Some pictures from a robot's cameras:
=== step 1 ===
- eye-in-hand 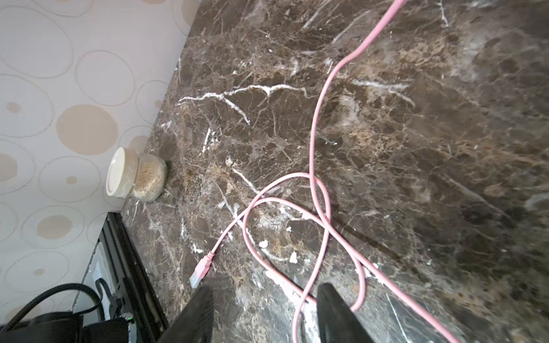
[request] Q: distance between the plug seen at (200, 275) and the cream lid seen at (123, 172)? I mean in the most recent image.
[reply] approx. 19.7 cm
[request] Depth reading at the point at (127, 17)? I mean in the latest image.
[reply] approx. 44.6 cm
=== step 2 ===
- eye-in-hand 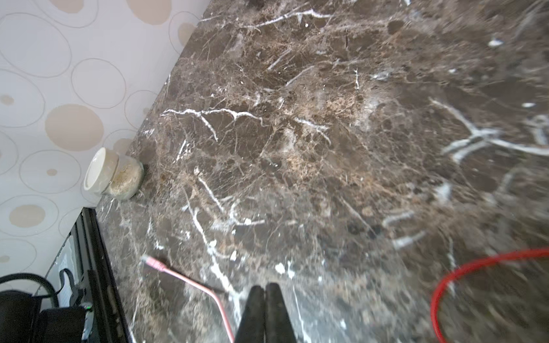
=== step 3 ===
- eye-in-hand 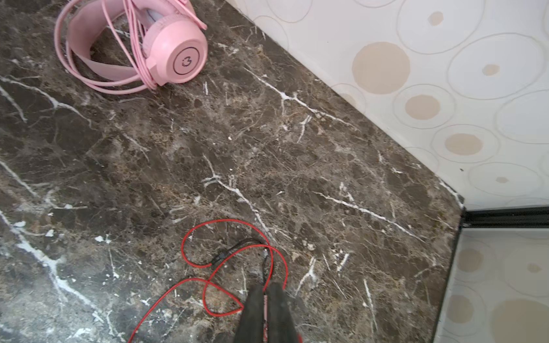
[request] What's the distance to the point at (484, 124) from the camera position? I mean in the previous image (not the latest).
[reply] approx. 16.8 cm
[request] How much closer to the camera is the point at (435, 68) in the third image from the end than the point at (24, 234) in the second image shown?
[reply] 32.6 cm
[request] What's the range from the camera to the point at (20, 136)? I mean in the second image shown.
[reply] approx. 43.8 cm
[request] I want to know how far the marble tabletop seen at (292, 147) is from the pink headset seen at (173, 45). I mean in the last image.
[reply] approx. 26.2 cm
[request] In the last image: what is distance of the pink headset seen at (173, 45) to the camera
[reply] approx. 32.1 cm
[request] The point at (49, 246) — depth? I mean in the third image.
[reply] approx. 29.8 cm
